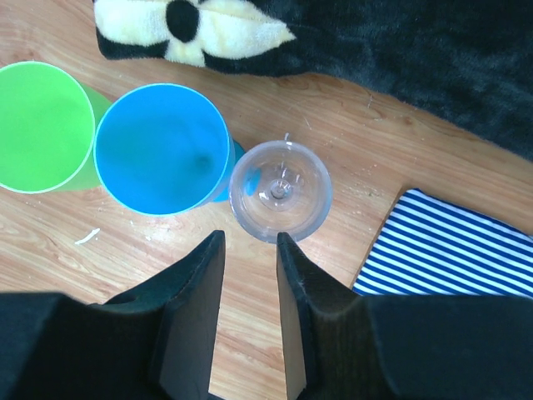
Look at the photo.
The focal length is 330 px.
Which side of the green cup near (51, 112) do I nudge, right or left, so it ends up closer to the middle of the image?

left

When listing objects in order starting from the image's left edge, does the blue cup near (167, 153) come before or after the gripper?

before

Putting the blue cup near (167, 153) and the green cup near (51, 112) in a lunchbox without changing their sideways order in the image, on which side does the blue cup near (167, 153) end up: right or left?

right

